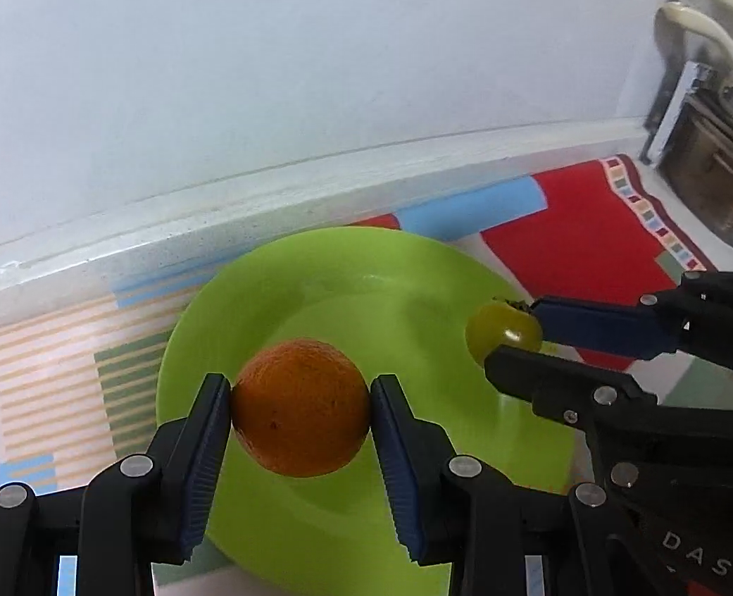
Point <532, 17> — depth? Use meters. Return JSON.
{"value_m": 0.253}
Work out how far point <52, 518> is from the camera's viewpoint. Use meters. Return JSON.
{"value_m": 0.056}
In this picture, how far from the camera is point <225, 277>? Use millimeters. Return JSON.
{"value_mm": 236}
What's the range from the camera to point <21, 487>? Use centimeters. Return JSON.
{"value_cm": 5.6}
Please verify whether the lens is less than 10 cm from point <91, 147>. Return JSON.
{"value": false}
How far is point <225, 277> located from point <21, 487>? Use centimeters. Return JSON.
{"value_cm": 18.7}
